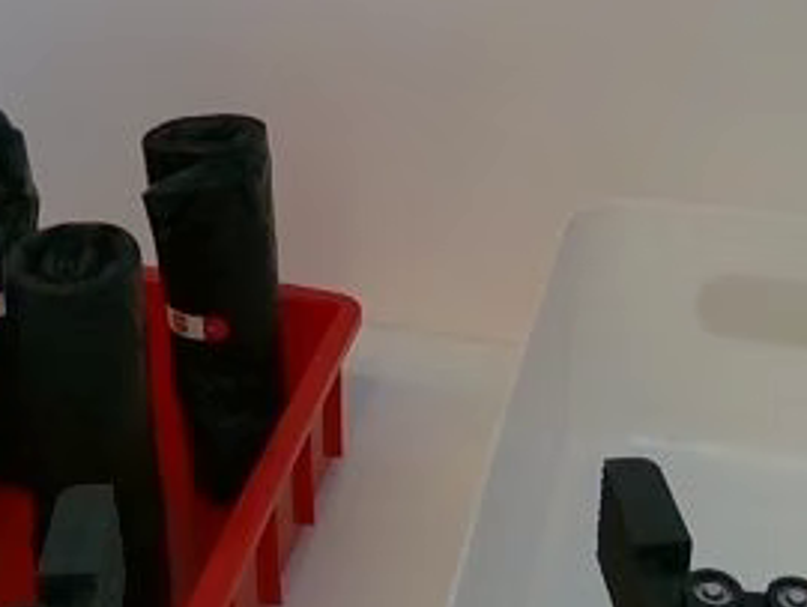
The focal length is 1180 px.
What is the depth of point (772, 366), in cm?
49.5
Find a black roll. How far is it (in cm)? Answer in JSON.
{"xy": [76, 276], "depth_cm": 34.7}
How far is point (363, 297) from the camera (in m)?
0.626
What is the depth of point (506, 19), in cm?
54.6
